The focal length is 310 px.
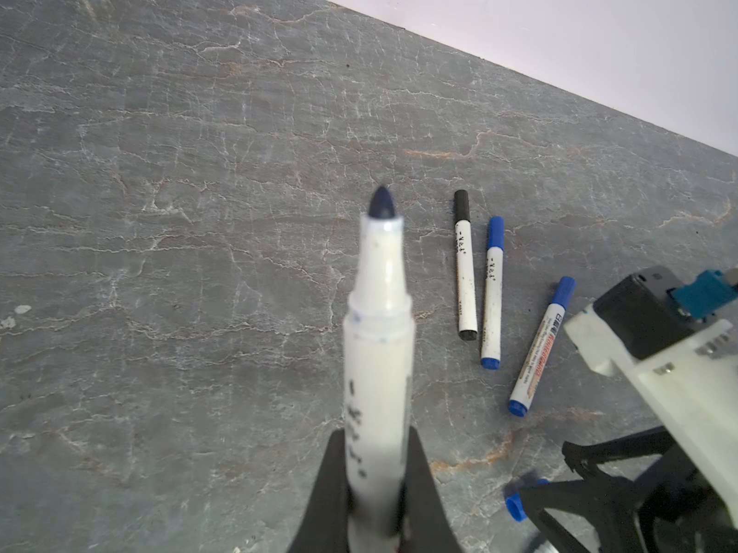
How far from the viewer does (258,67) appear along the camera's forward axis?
1.025ft

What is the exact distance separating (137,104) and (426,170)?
0.27m

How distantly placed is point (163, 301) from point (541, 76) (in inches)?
20.49

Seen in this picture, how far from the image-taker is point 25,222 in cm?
21.0

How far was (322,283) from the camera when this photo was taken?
24.7 centimetres

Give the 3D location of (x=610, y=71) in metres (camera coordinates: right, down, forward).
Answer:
(0.328, -0.261, 0.423)

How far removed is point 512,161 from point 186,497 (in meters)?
0.40

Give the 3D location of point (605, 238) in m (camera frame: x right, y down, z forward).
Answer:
(0.263, -0.039, 0.349)

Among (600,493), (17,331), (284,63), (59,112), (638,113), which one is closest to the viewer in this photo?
(600,493)

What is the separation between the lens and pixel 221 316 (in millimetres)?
220

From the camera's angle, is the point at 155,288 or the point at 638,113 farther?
the point at 638,113

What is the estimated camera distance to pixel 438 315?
0.26m

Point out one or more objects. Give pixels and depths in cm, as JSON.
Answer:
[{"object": "uncapped white pen", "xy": [380, 335], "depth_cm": 5.4}]

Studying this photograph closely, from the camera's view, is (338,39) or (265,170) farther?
(338,39)

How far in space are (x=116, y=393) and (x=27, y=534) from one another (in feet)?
0.22

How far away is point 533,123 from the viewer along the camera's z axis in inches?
15.42

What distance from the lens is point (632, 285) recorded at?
0.14 meters

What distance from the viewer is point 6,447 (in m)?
0.17
